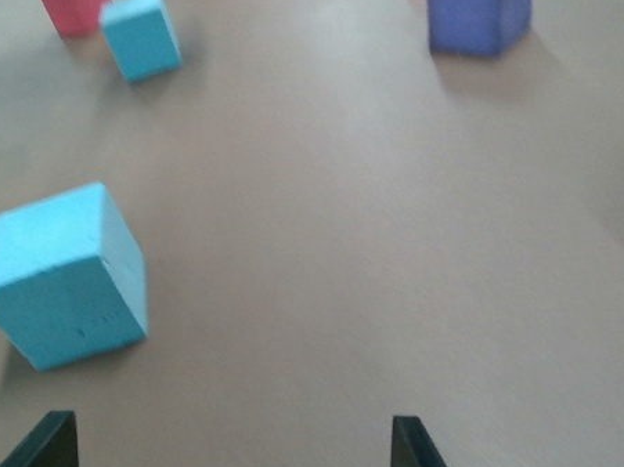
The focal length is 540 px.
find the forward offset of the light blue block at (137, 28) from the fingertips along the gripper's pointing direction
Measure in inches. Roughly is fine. Roughly 14 in ahead of the tips.
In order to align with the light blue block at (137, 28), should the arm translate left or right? Confirmed: left.
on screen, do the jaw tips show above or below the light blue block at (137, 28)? In the picture, the jaw tips are below the light blue block at (137, 28).
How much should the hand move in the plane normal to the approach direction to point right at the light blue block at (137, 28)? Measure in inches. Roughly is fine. It's 5 in left and 8 in up.
